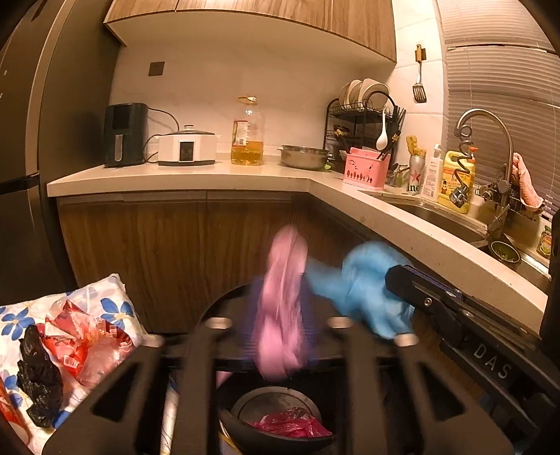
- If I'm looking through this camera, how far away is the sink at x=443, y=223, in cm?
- ~64.5 centimetres
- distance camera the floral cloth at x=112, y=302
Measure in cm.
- ~28.7 centimetres
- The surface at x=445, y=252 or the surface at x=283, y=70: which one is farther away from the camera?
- the surface at x=283, y=70
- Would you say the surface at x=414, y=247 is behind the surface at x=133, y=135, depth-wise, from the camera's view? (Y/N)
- N
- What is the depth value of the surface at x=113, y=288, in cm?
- ~32.0 centimetres
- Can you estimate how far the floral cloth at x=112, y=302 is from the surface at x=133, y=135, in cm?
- ~82.1 centimetres
